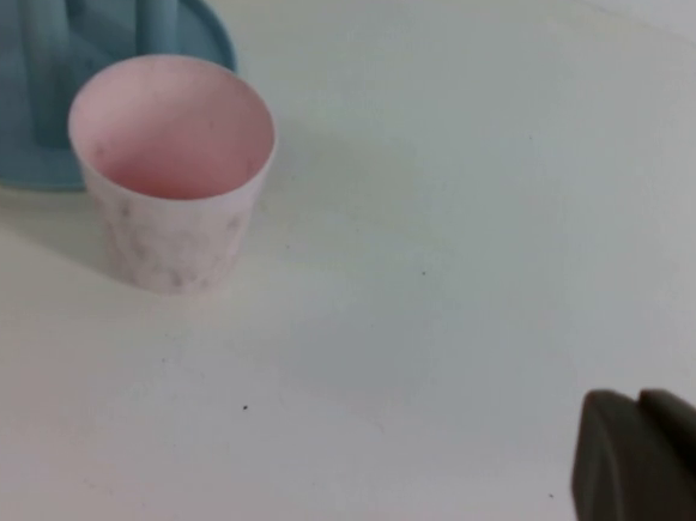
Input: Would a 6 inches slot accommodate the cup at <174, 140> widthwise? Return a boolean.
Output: true
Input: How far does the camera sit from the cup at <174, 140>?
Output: That's 0.33 metres.
